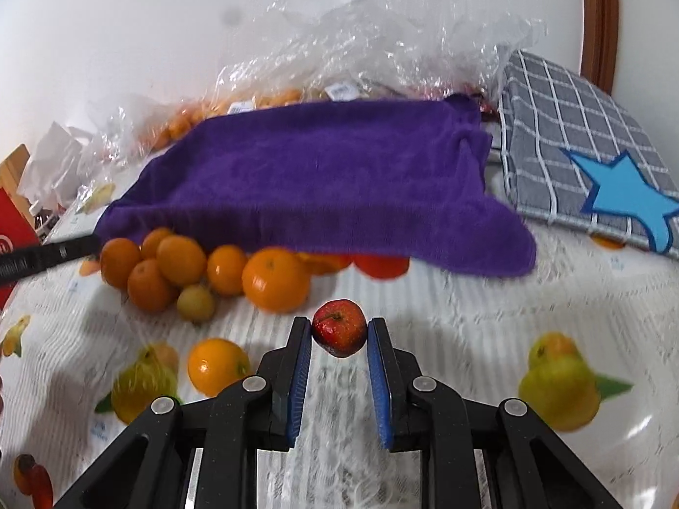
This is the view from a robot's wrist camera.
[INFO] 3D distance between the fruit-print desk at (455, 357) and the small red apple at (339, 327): 7.7 centimeters
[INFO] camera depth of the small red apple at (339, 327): 11.0 centimeters
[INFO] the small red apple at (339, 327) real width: 2.3 centimeters
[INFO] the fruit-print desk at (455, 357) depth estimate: 14.6 centimeters
